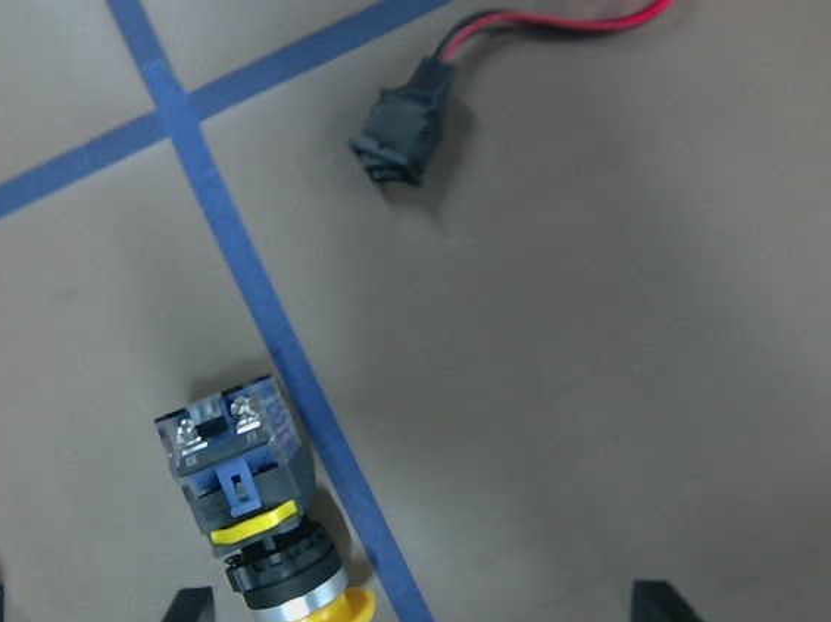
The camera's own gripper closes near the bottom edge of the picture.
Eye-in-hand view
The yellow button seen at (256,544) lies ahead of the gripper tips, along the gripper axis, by 33 mm.
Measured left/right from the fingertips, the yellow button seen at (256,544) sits 43 mm left.
